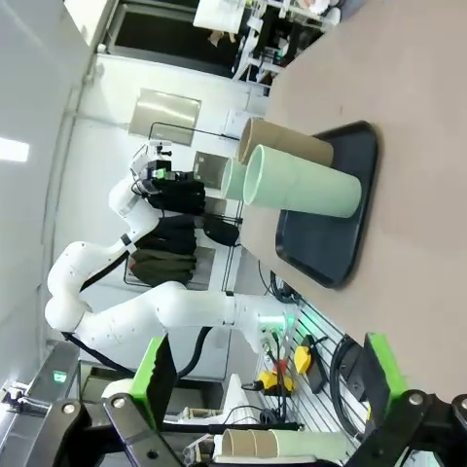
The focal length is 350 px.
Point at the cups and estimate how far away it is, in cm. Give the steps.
Location: (300, 191)
Endpoints: (298, 212), (307, 161)
Size in the image = sqrt((307 - 298)^2 + (212 - 161)^2) = 52 px
Real size ≈ 7.3 cm
Depth = focal length * real size / size in the image = 350 * 7.3 / 52 = 49.1 cm
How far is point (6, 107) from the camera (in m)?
2.225
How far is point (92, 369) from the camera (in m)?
4.349
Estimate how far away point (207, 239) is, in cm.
460.8
